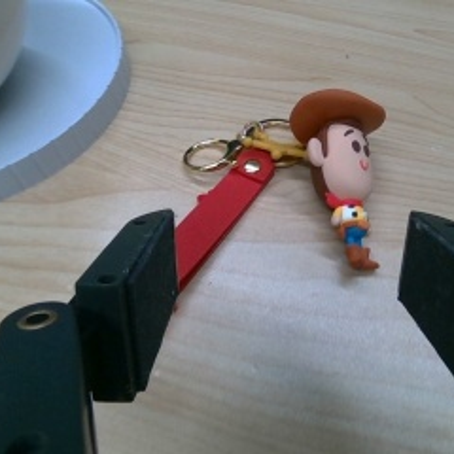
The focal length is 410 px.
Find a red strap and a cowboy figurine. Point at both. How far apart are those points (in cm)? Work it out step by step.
Red strap: pixel (209, 222), depth ≈ 16.5 cm
Cowboy figurine: pixel (333, 116), depth ≈ 16.5 cm
Offset in the image plane ≈ 6.5 cm
Depth offset = 16.5 − 16.5 = 0.0 cm
Straight-line distance = √(offset in the image plane² + depth offset²) = √(6.5² + 0.0²) = 6.5 cm
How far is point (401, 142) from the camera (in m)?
0.197
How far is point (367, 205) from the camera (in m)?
0.176
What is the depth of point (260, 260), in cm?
16.1
